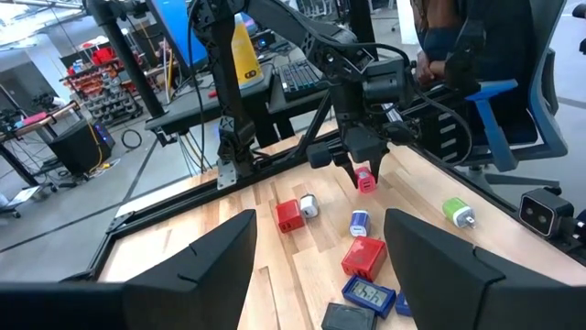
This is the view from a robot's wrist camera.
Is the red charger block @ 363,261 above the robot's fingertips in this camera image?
No.
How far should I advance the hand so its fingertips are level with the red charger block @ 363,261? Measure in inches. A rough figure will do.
10 inches or so.
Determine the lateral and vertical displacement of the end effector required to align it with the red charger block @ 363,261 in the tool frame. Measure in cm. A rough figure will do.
Go 8 centimetres right and 21 centimetres down.
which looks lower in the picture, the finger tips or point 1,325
Point 1,325 is lower in the picture.
